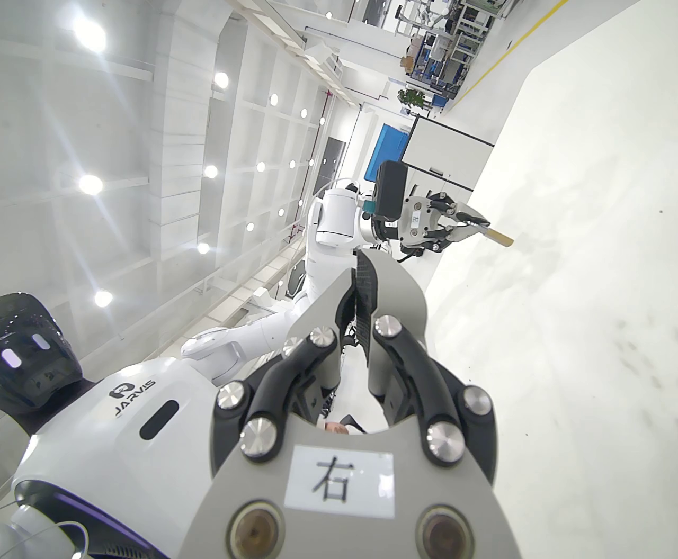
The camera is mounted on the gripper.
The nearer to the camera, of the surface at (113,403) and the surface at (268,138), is the surface at (113,403).
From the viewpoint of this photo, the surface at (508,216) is 41.8 cm away.
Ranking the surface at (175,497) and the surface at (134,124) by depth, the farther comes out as the surface at (134,124).
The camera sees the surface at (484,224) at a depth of 32.7 cm.
